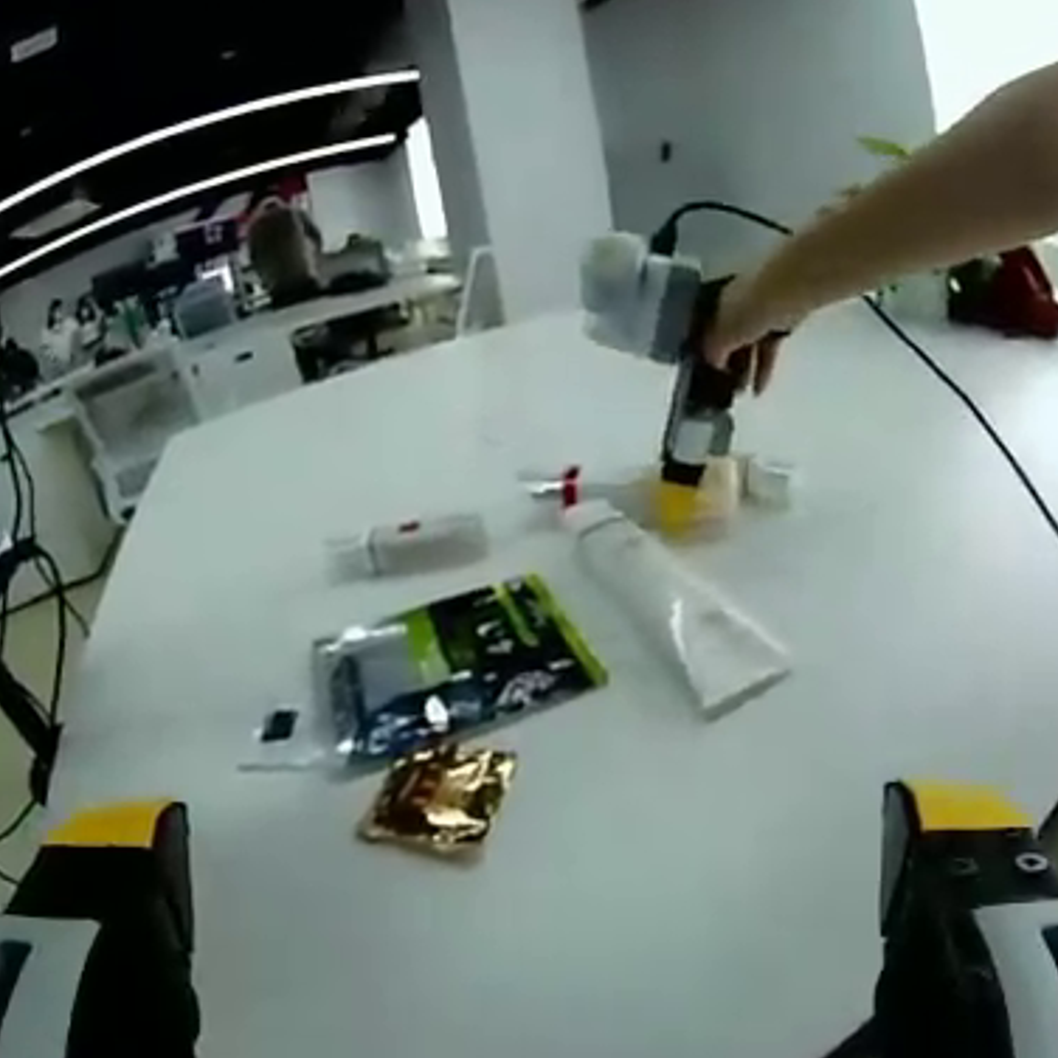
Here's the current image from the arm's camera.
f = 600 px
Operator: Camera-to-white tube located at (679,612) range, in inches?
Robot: 12.9 in
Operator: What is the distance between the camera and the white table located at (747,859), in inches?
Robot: 8.1 in
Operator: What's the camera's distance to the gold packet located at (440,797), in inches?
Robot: 10.1 in
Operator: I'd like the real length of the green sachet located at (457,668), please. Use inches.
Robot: 6.4 in
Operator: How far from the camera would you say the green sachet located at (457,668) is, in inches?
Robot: 13.3 in
